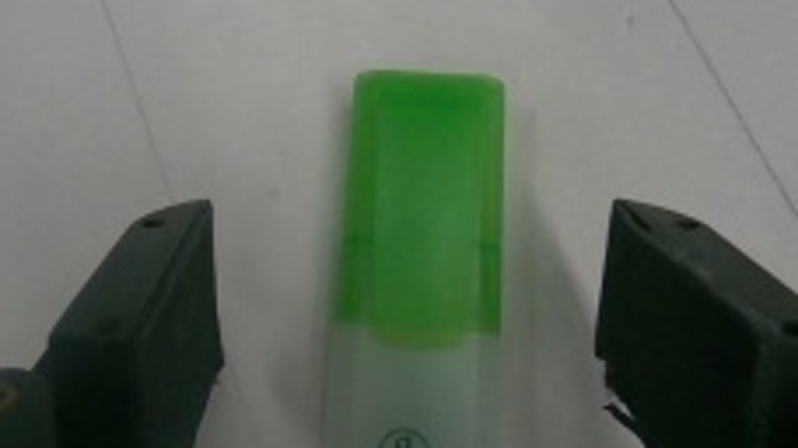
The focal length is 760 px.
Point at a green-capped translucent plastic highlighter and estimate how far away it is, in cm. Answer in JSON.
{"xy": [418, 372], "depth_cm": 10.2}
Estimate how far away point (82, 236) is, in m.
0.125
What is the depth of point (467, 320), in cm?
10.4
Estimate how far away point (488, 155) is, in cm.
11.0
